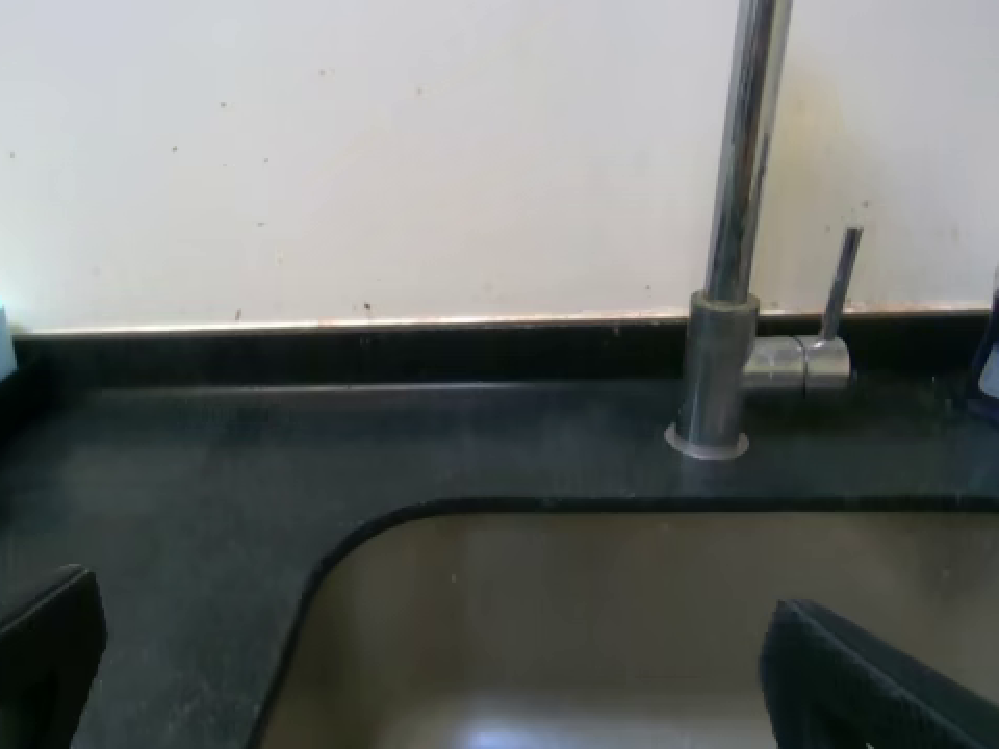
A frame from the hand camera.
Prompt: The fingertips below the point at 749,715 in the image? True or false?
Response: False.

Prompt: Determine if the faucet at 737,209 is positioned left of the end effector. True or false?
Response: False.

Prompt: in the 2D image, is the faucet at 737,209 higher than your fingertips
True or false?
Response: True.

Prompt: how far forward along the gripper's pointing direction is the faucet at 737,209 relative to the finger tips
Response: 294 millimetres.

